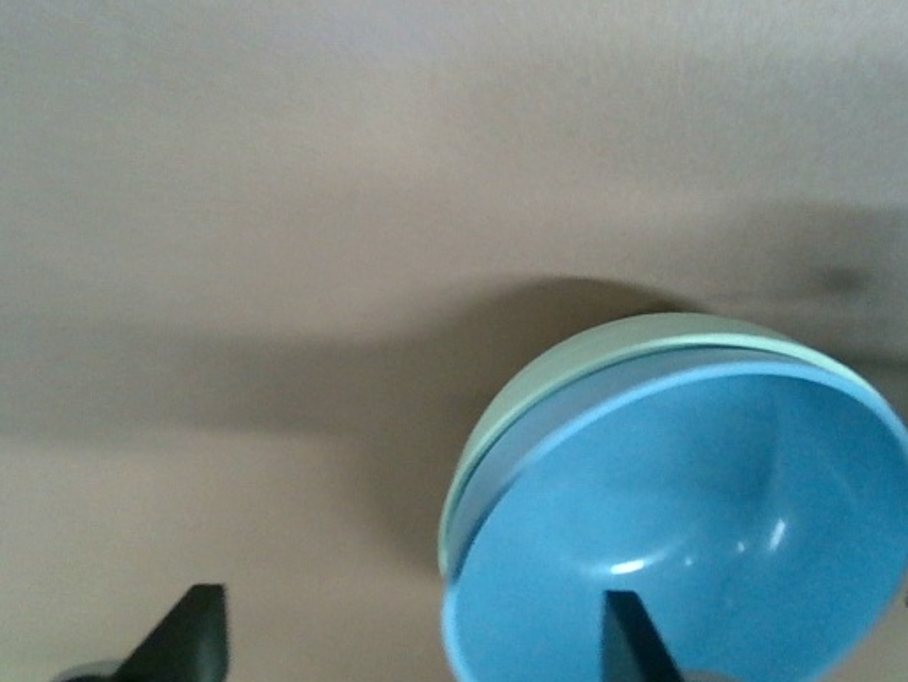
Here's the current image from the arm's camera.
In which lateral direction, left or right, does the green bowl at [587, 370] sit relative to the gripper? right
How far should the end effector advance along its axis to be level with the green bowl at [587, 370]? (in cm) approx. 1.7 centimeters
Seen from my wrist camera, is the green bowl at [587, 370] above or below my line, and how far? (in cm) 6.1 centimeters up
